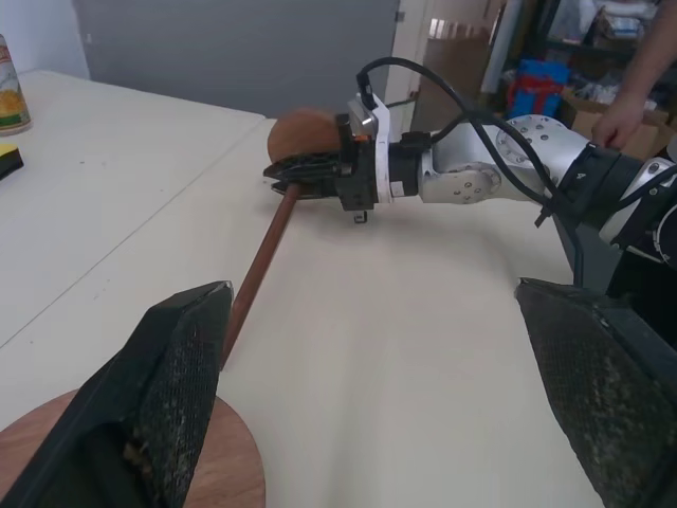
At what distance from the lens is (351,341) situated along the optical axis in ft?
1.02

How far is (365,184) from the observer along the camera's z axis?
35.4 cm

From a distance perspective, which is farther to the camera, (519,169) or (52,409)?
(519,169)

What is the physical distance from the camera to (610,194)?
298mm

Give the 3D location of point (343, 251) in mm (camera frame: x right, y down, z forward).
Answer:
(4, -5, 392)

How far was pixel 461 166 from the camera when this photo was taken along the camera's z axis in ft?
1.08

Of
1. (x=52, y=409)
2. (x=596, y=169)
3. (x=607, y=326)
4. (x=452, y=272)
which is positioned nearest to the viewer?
(x=607, y=326)

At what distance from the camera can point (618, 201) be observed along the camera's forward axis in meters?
0.30

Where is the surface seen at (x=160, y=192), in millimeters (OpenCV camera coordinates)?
(-190, -69, 445)

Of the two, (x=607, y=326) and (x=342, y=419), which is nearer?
(x=607, y=326)

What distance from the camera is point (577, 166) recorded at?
0.30m

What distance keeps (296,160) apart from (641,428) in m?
0.36

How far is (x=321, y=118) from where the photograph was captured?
38.4 cm

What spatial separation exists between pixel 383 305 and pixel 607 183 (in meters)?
0.19

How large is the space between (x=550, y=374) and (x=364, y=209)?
0.30 meters

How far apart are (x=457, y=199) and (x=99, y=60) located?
30.97 inches

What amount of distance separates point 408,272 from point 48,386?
0.916 feet

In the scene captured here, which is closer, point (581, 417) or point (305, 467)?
point (581, 417)

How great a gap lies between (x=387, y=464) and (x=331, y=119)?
0.28 meters

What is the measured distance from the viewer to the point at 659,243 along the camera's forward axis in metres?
0.29

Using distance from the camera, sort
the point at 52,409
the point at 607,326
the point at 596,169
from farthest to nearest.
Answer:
the point at 596,169 → the point at 52,409 → the point at 607,326

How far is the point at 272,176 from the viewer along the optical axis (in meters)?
0.40

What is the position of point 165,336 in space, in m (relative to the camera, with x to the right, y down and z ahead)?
(-0.028, 0.013, 0.068)
